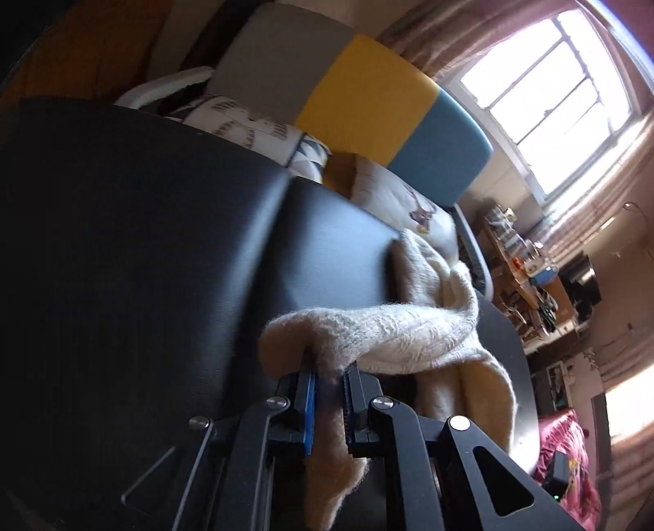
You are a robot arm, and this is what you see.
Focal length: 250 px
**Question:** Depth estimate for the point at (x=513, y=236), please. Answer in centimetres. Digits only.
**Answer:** 112.1

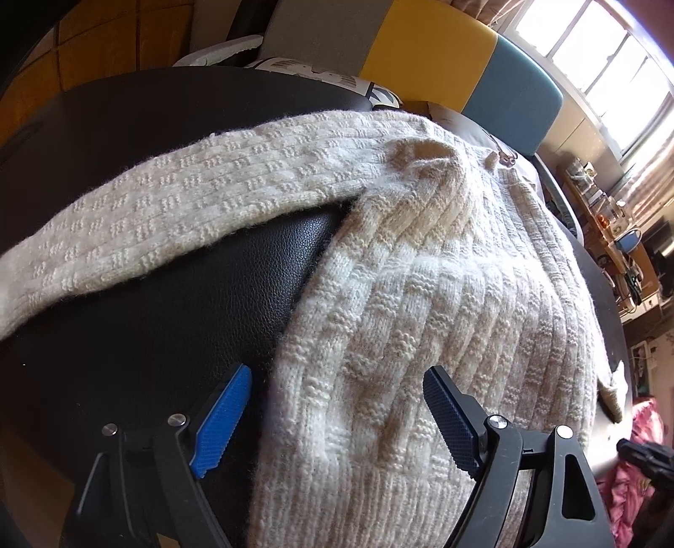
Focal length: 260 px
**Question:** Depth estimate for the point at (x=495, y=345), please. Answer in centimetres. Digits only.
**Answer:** 13.4

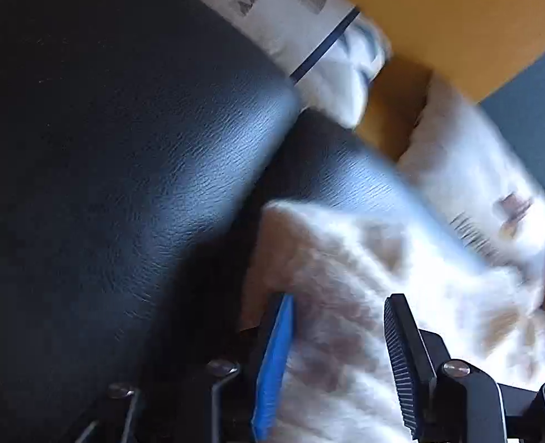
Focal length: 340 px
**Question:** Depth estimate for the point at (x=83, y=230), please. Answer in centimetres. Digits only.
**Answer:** 13.0

